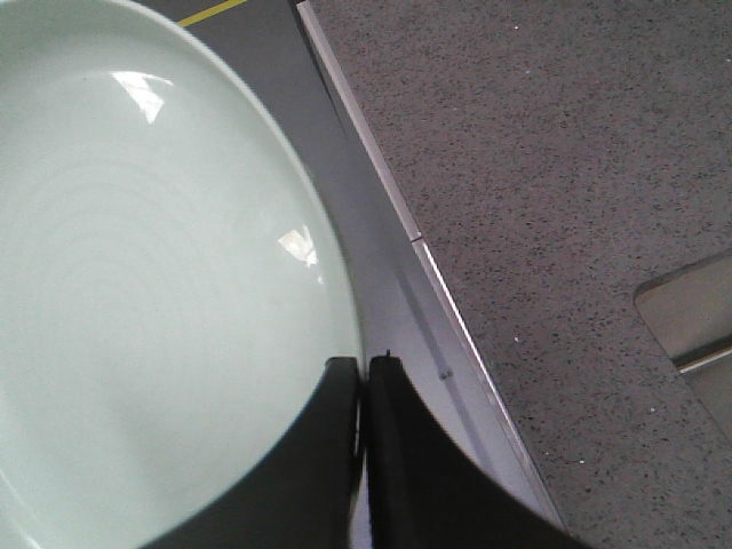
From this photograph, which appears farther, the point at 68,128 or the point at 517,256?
the point at 517,256

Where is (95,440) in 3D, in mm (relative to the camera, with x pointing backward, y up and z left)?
(-170, -56, 80)

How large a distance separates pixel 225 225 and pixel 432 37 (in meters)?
0.501

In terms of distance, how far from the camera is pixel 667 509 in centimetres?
31.1

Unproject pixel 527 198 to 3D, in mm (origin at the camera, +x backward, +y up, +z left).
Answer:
(-449, 43, -129)

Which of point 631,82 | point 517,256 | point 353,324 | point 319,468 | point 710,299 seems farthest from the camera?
point 631,82

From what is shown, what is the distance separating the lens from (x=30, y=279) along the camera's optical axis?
0.174m

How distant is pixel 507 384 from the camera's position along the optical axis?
37.1 cm

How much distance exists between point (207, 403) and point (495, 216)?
33.1 cm

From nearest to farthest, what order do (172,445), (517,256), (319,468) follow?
(319,468) < (172,445) < (517,256)

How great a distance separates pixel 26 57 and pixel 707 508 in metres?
0.370

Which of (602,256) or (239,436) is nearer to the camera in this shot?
(239,436)

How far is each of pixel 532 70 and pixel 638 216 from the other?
0.188m

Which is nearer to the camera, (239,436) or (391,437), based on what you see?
(391,437)

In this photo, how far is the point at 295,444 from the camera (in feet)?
0.269

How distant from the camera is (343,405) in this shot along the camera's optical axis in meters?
0.094

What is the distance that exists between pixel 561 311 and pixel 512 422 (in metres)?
0.085

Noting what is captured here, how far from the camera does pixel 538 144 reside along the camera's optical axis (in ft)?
1.565

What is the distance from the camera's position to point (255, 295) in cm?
15.2

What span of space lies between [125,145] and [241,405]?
80 millimetres

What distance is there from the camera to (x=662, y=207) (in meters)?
0.415

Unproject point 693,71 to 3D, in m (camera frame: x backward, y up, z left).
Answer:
(-0.480, 0.152, -0.276)

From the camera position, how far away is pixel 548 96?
504mm
